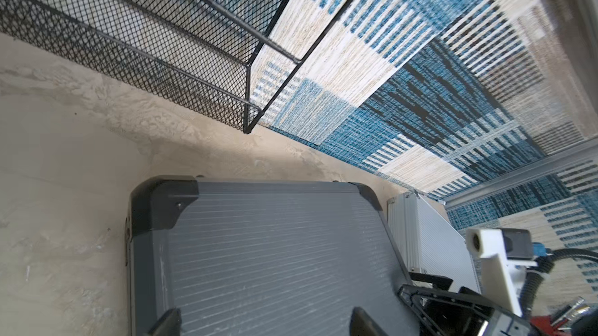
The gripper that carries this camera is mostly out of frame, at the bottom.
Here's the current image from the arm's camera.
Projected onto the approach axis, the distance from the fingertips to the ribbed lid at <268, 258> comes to 81mm.
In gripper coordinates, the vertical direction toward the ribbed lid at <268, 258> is down.
